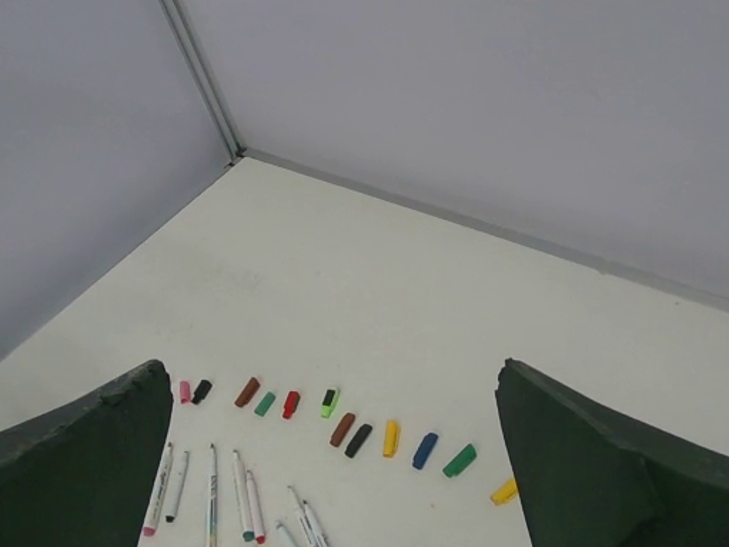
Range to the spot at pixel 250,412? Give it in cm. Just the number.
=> 68
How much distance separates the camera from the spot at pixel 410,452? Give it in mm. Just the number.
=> 602
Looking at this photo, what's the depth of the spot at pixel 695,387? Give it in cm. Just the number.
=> 59
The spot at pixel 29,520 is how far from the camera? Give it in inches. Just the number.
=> 3
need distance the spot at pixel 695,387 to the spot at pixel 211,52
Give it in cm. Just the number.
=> 90
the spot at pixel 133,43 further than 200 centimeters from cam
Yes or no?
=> no
